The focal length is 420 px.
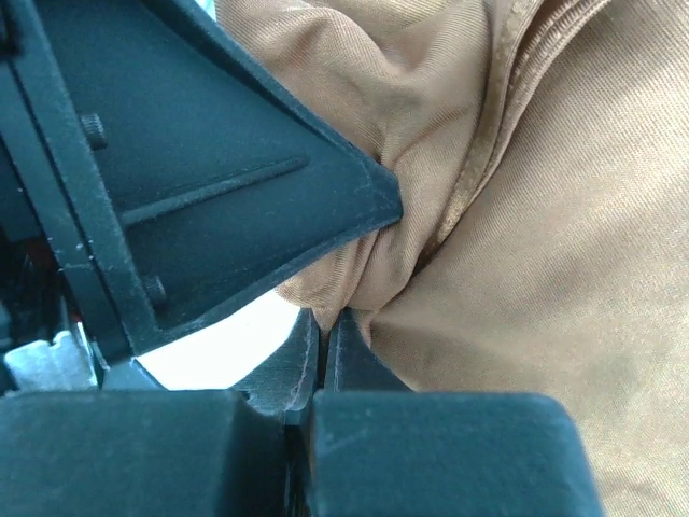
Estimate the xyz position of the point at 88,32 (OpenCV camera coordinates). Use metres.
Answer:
(-0.045, -0.039, 0.072)

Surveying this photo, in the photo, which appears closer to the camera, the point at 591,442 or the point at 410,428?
the point at 410,428

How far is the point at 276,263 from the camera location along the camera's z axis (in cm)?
9.7

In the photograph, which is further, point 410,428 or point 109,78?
point 109,78

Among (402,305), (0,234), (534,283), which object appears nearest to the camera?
(0,234)

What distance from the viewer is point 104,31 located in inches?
2.89

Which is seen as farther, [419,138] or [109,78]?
[419,138]

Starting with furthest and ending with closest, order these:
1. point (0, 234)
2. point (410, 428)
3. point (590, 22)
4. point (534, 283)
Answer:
point (534, 283), point (590, 22), point (0, 234), point (410, 428)

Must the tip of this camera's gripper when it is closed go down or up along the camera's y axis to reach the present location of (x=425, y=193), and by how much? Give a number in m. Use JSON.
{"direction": "up", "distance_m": 0.039}

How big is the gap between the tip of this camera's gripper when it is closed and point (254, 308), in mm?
64

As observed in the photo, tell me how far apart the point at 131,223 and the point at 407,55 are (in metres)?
0.082

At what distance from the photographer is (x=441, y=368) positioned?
13.5 centimetres

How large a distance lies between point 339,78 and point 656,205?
0.083 m

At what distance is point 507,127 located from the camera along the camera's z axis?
103mm

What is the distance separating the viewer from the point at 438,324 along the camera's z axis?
0.432 feet

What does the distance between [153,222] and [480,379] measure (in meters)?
0.102

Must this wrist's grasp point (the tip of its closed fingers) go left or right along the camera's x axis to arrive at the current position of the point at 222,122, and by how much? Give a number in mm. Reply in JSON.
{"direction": "left", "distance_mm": 20}

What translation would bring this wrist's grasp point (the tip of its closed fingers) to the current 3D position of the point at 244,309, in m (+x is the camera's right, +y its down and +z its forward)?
(-0.044, 0.004, 0.058)

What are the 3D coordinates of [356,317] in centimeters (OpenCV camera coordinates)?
(0.3, 1.8, 13.4)

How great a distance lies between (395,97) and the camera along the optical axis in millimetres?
111

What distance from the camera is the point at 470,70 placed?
0.340ft

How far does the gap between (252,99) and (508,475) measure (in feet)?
0.283

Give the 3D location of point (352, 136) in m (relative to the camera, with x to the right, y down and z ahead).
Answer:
(0.001, -0.035, 0.120)

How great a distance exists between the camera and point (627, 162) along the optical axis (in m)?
0.096

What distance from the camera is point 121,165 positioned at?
7.8 cm

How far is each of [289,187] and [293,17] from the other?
4.6cm

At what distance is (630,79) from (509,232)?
1.70 inches
